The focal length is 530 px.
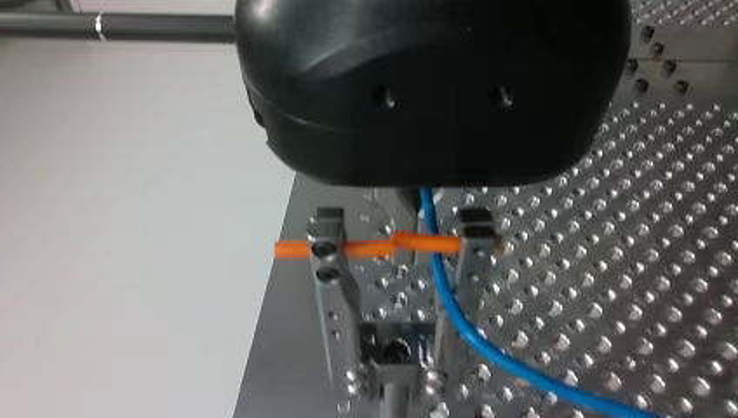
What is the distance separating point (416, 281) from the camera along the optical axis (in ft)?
0.95

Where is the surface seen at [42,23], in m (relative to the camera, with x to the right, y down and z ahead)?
(-0.355, -0.216, 0.565)

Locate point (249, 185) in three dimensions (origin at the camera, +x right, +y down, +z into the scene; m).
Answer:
(-0.088, -0.028, 0.371)

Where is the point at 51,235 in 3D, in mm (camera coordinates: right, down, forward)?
(-207, 7, 339)

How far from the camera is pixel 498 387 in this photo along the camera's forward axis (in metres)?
0.25

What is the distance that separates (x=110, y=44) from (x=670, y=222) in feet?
1.77

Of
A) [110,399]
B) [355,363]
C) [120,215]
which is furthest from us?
[120,215]

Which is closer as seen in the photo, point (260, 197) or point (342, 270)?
point (342, 270)

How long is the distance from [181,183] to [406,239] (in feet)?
1.04

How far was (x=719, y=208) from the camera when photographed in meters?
0.33

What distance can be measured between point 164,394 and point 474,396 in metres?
0.15

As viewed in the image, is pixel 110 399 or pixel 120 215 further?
pixel 120 215

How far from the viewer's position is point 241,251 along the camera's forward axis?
32.6 cm

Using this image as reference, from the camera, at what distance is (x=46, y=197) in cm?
36.8

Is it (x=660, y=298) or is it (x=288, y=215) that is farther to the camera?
(x=288, y=215)

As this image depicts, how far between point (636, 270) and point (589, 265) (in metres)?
0.03

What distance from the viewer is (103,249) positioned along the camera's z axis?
0.33 meters

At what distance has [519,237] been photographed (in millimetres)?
314

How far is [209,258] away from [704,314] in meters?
0.28

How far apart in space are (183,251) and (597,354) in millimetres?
241

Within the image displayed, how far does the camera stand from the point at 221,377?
0.26 meters

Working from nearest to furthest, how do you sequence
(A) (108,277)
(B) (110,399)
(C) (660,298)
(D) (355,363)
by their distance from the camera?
(D) (355,363), (B) (110,399), (C) (660,298), (A) (108,277)

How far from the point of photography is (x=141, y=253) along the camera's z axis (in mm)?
326
